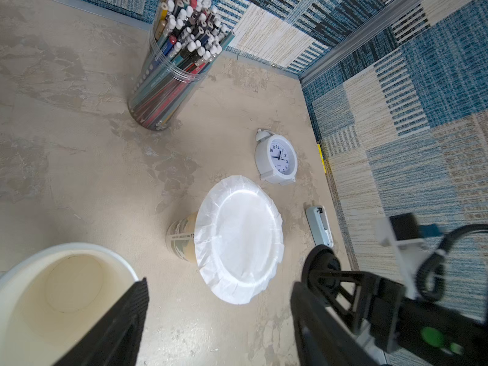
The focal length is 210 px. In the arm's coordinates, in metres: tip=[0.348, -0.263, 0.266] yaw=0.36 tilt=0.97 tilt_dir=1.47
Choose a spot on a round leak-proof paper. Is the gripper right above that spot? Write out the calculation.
Round leak-proof paper: pixel (239, 241)
Where the gripper would land: (125, 272)
Error right in the image ≈ 0.072 m
Error up in the image ≈ 0.029 m
Image right, in the arm's axes = (cos(yaw), sin(yaw)) = (cos(0.36), sin(0.36)) = (0.936, 0.352)
Image up, in the arm's axes = (-sin(yaw), cos(yaw)) = (-0.352, 0.936)
Move = error right × image right + error up × image up = 0.072 × (0.936, 0.352) + 0.029 × (-0.352, 0.936) = (0.057, 0.052) m
Goal = tip + move = (0.348, -0.263) + (0.057, 0.052) = (0.405, -0.211) m
Length of the move = √(0.057² + 0.052²) = 0.077 m
Lined up (within 0.02 m)? 0.077 ≥ 0.02, so no
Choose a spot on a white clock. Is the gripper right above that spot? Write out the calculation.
White clock: pixel (277, 158)
Where the gripper would land: (125, 272)
Error right in the image ≈ 0.301 m
Error up in the image ≈ 0.227 m
Image right, in the arm's axes = (cos(yaw), sin(yaw)) = (cos(0.36), sin(0.36)) = (0.936, 0.352)
Image up, in the arm's axes = (-sin(yaw), cos(yaw)) = (-0.352, 0.936)
Move = error right × image right + error up × image up = 0.301 × (0.936, 0.352) + 0.227 × (-0.352, 0.936) = (0.202, 0.318) m
Goal = tip + move = (0.348, -0.263) + (0.202, 0.318) = (0.550, 0.055) m
Length of the move = √(0.202² + 0.318²) = 0.377 m
Lined up (within 0.02 m)? 0.377 ≥ 0.02, so no
